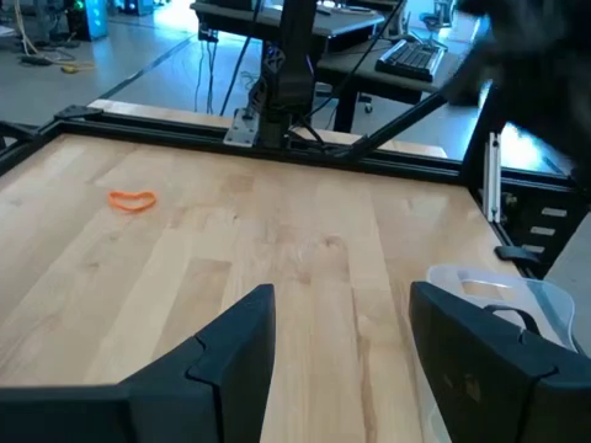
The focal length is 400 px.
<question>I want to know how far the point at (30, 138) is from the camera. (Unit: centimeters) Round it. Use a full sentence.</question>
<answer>Seen from the camera, the point at (30, 138) lies at a depth of 61 cm.</answer>
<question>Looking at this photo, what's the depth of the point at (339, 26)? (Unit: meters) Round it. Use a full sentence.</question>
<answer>In camera coordinates, the point at (339, 26) has a depth of 1.18 m.</answer>
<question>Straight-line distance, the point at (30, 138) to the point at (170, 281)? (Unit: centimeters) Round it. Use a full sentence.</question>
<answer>Going straight from the point at (30, 138) to the point at (170, 281) covers 38 cm.</answer>
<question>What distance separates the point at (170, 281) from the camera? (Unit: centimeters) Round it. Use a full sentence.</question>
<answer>The point at (170, 281) sits 43 cm from the camera.</answer>
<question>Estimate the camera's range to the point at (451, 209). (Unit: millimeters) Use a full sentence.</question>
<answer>The range from the camera to the point at (451, 209) is 637 mm.</answer>
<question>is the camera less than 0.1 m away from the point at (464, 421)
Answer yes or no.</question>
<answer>Yes.</answer>
